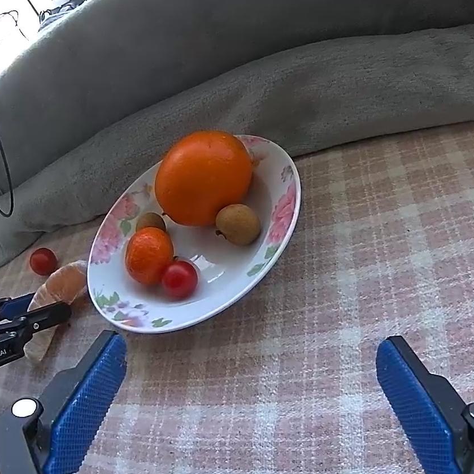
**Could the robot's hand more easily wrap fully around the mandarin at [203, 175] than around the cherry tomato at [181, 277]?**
No.

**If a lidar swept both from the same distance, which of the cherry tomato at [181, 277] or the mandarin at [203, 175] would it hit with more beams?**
The mandarin.

